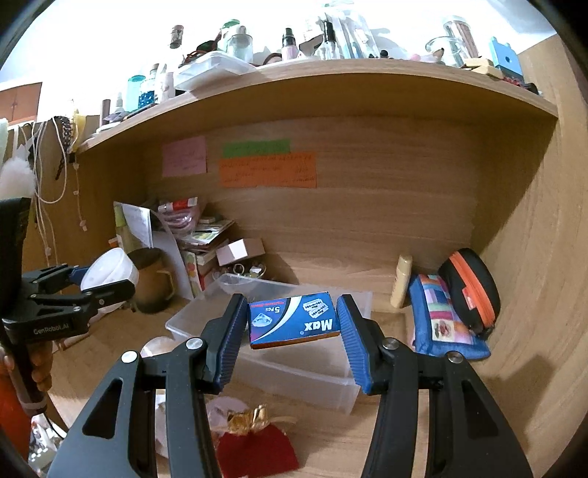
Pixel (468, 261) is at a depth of 26.8 centimetres.
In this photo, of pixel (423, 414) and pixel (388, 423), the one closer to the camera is pixel (388, 423).
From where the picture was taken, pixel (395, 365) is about 6.4 centimetres away.
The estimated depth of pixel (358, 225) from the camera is 40.7 centimetres.
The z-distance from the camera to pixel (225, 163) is 43.9 centimetres.
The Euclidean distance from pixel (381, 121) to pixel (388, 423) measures 40.1 centimetres.
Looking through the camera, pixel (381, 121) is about 32.2 centimetres away.
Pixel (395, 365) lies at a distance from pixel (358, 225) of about 36.3 centimetres.
